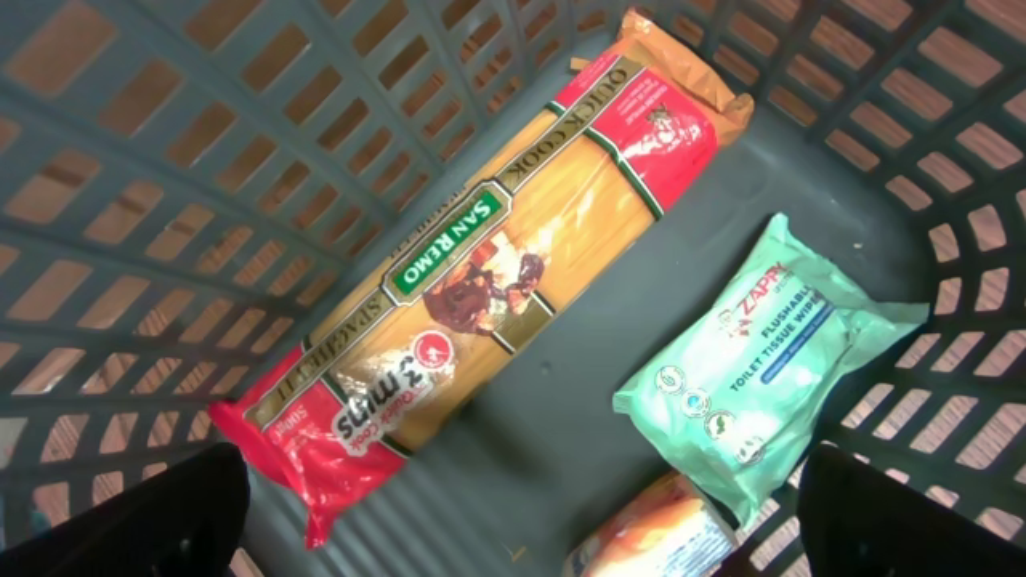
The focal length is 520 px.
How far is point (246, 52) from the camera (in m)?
0.165
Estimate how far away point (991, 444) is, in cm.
16.3
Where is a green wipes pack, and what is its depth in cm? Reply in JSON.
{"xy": [722, 401], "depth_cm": 24.3}
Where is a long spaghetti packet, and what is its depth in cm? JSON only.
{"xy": [582, 181], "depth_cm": 26.3}
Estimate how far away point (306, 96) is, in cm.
19.5
